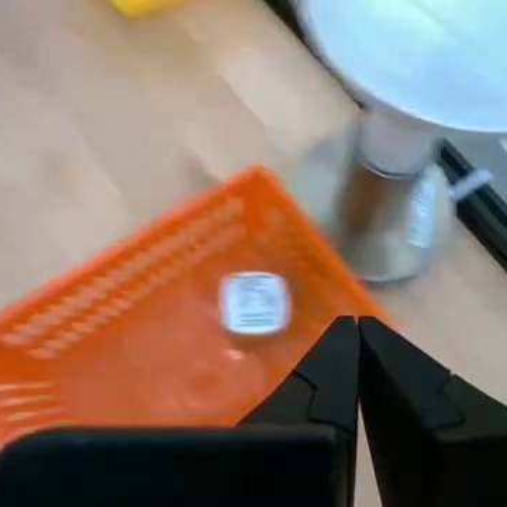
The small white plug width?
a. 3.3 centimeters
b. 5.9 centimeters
a. 3.3 centimeters
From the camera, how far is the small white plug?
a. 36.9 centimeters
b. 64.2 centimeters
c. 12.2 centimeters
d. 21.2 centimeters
d. 21.2 centimeters
